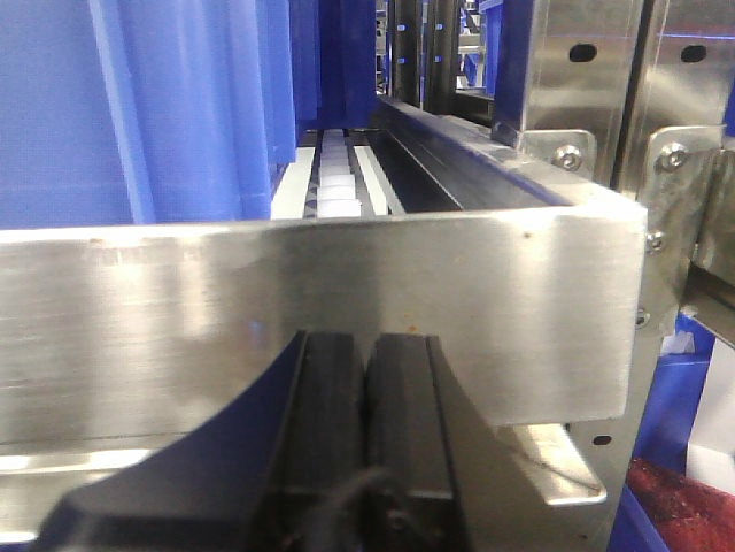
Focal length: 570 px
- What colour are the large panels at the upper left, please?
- Blue.
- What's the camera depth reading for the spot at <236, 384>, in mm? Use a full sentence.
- The photo places the spot at <236, 384> at a depth of 179 millimetres.
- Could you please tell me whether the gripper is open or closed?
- Closed, or very nearly closed.
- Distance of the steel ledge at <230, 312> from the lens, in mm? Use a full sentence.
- The steel ledge at <230, 312> sits 174 millimetres from the camera.
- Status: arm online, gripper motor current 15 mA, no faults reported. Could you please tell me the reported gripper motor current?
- 15 mA.
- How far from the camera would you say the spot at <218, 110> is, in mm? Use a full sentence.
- The range from the camera to the spot at <218, 110> is 170 millimetres.
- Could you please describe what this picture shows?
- A dark two-fingered gripper is in front of a shiny metal frame, with blue panels on the left and a narrow channel holding a row of white pieces behind it.
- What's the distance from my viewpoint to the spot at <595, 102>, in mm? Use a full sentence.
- The z-distance from the camera to the spot at <595, 102> is 273 millimetres.
